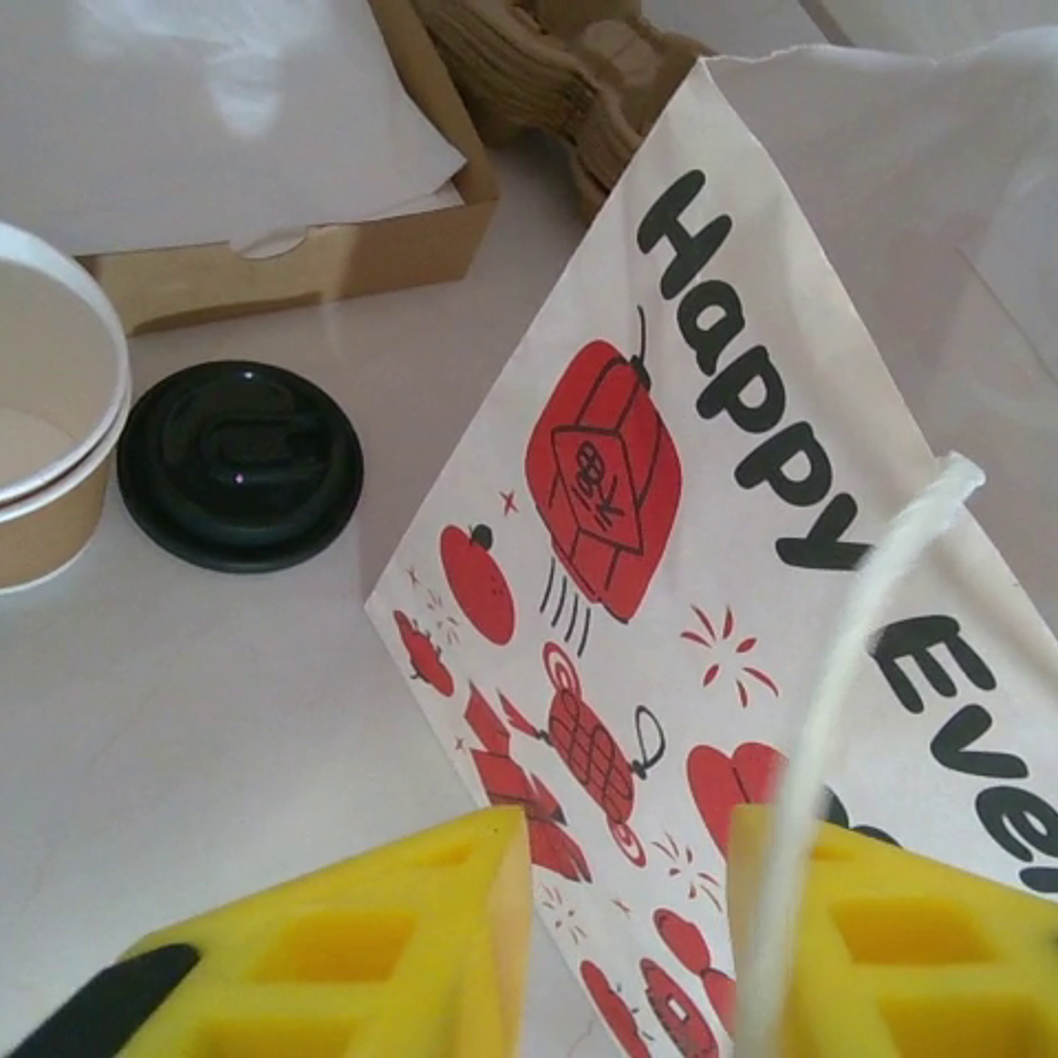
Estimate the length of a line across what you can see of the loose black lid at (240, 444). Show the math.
Real span ≈ 8.4 cm
Edge pixels: (240, 362), (240, 571)
Apparent span = 571 - 362 = 209 px
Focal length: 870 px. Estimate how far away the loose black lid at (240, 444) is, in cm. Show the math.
Depth = focal length · real span / apparent span = 870 · 8.4 / 209 = 35.0 cm
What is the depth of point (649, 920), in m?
0.243
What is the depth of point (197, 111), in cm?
35.6
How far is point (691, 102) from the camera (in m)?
0.127
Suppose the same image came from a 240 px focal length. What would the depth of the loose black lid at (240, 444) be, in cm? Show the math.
Depth = focal length · real span / apparent span = 240 · 8.4 / 209 = 9.6 cm
